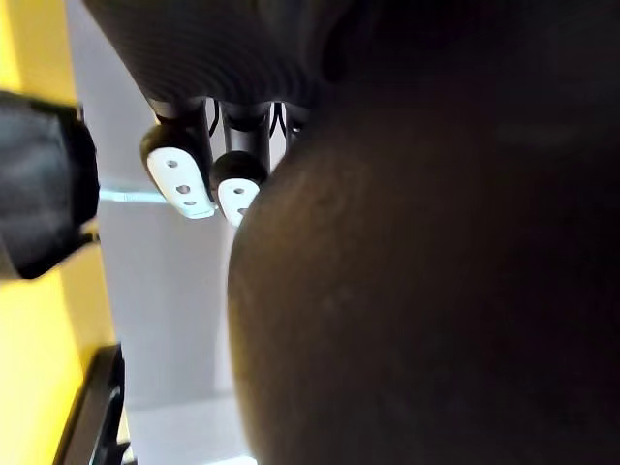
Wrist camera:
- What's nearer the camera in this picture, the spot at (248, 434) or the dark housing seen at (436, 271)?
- the dark housing seen at (436, 271)
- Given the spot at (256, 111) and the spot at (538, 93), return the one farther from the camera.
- the spot at (256, 111)
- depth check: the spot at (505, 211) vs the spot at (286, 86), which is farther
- the spot at (286, 86)
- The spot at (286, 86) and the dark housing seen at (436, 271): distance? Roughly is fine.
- about 61 millimeters
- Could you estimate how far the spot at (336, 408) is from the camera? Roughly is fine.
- about 66 millimeters
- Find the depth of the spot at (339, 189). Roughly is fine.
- about 69 millimeters
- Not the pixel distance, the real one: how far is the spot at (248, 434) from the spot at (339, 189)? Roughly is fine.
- about 68 millimeters
